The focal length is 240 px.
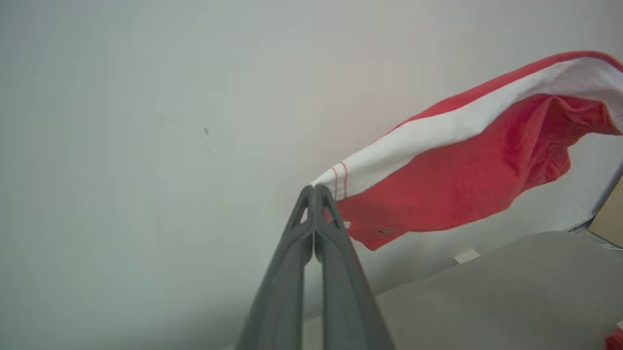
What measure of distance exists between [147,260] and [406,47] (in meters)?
0.45

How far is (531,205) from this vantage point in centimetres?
55.7

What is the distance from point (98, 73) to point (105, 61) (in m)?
0.01

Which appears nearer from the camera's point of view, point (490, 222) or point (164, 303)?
point (164, 303)

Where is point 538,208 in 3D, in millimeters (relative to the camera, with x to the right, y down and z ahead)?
(573, 101, 573)

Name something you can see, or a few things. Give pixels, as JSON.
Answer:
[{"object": "cardboard box", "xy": [609, 217]}, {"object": "garment", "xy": [463, 184]}]

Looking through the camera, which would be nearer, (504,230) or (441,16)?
(441,16)

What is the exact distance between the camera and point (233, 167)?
29.8 cm

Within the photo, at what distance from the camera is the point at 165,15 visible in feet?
0.79

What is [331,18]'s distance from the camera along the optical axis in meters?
0.27

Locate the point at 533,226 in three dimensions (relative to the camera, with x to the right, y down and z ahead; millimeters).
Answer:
(590, 154, 603)

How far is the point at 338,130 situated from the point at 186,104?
18.3cm

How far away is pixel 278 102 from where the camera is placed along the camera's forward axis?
0.924ft

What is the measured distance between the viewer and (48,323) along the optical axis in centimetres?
31.1

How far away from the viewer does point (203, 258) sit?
1.122ft

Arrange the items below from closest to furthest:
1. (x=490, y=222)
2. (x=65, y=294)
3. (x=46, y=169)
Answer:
(x=46, y=169) → (x=65, y=294) → (x=490, y=222)

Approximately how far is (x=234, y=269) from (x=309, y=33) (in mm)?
345

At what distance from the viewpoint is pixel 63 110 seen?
22.8 cm
